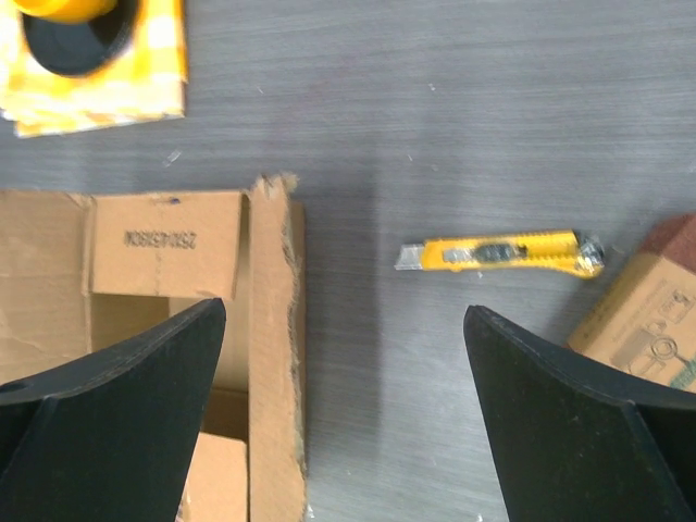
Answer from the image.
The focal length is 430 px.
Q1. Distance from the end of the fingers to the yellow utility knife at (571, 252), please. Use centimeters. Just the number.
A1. 22.2

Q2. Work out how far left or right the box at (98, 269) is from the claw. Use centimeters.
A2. left 19.0

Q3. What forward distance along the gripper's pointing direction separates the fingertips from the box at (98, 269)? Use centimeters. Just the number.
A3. 11.9

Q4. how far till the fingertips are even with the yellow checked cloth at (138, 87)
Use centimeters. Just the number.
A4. 30.0

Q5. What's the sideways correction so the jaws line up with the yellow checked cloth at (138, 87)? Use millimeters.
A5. left 199

